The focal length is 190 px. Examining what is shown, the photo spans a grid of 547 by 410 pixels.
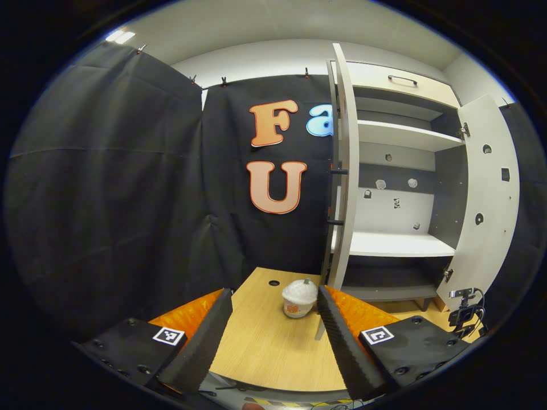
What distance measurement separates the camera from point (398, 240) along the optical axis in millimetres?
586

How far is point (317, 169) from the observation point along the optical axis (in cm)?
89.8

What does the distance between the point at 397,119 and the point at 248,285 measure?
116.0 cm

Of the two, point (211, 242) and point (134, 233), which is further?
point (211, 242)

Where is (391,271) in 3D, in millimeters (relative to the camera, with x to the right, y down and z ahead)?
(533, 341, 648)

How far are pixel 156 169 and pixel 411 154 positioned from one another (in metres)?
1.148

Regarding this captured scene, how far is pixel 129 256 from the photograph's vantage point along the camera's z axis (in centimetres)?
51.5

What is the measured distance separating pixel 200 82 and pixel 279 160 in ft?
3.177

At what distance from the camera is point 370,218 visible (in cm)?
74.1

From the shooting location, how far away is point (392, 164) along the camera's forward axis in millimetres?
670

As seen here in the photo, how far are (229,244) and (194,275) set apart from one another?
0.307 m

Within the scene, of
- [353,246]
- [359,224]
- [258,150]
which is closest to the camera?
[353,246]

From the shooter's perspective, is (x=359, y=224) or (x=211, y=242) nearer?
(x=359, y=224)

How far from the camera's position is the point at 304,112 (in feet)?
2.780

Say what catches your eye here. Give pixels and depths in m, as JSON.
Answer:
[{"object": "small white cup", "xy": [299, 299], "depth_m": 0.539}]

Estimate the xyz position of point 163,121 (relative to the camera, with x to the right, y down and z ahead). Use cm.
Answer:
(-52.6, -45.9, 66.8)

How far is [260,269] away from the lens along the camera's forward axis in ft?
3.375

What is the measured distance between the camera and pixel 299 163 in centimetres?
90.6
